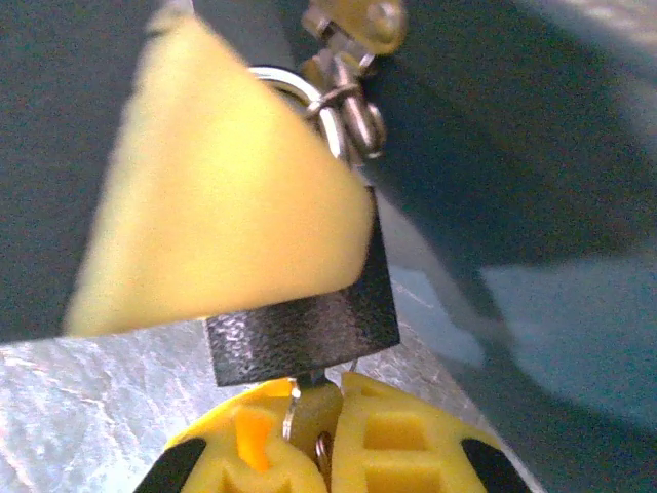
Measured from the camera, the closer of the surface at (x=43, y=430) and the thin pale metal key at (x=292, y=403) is the thin pale metal key at (x=292, y=403).
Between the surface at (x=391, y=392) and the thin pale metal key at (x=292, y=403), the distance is 2.0 cm.
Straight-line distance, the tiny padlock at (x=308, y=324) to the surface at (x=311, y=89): 4.1 cm.
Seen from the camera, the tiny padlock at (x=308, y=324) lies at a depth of 6.6 cm.
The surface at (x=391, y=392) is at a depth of 8.0 cm.
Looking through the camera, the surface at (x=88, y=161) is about 3.9 cm away.
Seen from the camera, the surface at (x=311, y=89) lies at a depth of 7.1 cm.
